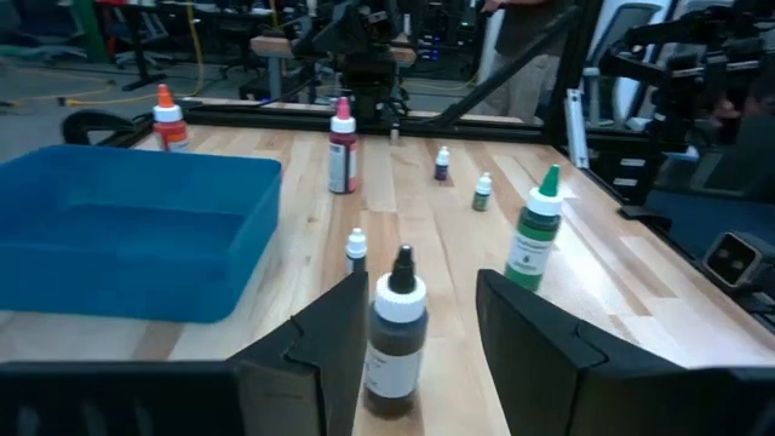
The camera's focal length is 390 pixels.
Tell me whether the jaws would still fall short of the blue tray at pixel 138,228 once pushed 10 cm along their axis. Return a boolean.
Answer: True
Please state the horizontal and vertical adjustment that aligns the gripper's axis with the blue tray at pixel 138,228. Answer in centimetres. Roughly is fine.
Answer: Move the gripper 27 cm to the left and 9 cm down.
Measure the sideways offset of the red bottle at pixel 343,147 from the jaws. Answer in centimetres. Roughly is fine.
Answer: Should be 7 cm to the left.
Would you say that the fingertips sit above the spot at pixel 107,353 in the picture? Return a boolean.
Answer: True.
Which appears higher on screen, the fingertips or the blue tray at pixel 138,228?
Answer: The blue tray at pixel 138,228 is higher in the photo.
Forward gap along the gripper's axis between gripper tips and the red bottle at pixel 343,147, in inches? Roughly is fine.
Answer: Something like 15 in.
